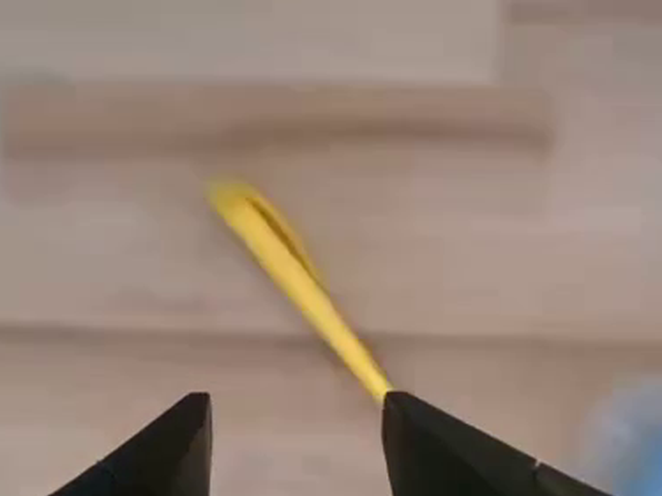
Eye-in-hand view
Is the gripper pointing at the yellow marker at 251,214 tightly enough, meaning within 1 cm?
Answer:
no
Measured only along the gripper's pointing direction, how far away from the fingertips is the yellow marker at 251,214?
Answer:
Estimated 11.1 cm.
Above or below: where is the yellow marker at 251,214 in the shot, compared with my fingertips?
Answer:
The yellow marker at 251,214 appears above the fingertips in the shot.
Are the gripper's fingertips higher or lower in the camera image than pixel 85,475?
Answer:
The gripper's fingertips are higher in the camera image.
